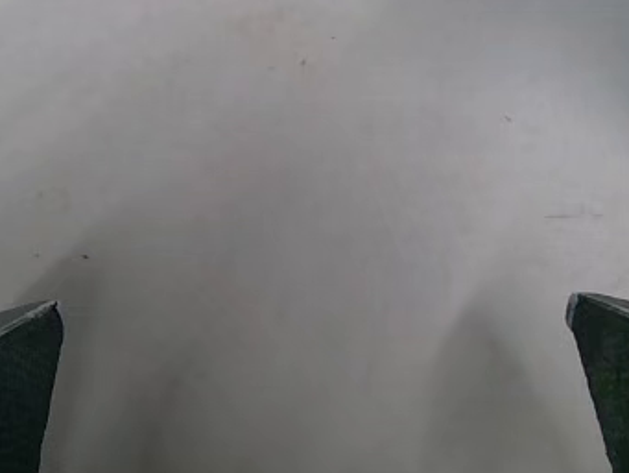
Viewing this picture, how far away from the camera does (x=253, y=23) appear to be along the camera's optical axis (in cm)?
18.6

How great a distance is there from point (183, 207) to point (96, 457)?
5.3cm

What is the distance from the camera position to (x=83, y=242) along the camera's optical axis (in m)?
0.13

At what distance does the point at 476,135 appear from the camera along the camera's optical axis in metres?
0.16

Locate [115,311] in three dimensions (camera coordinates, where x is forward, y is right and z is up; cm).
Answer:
(12.2, -3.4, -1.3)

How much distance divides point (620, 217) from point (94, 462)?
0.10 meters

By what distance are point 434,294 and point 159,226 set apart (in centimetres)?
5.2

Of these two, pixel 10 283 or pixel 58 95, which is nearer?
pixel 10 283

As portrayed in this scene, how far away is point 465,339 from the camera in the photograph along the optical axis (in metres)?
0.12

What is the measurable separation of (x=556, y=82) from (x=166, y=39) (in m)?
0.09

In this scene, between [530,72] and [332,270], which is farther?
[530,72]

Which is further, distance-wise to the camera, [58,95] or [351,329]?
[58,95]

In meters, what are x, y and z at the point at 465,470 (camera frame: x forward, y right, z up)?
(0.106, 0.021, -0.033)

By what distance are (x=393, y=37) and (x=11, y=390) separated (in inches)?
5.31

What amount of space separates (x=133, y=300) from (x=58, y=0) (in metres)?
0.11

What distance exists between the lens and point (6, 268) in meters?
0.13

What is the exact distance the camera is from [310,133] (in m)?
0.16

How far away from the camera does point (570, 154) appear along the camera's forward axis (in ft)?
0.51

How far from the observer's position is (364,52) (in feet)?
0.59

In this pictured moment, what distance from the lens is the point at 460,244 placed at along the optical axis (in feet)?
0.45

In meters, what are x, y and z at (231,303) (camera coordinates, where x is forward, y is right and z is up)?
(0.124, -0.014, -0.012)
